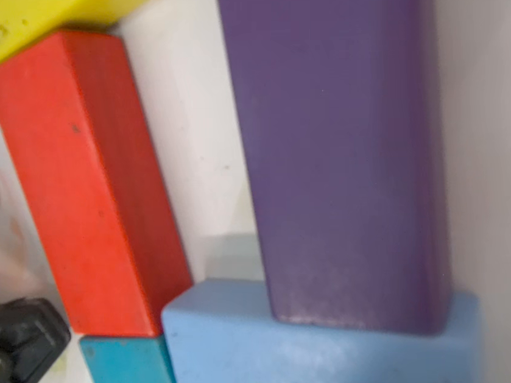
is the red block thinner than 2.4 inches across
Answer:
Yes.
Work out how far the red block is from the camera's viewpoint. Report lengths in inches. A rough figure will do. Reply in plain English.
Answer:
Looks like 3 inches.
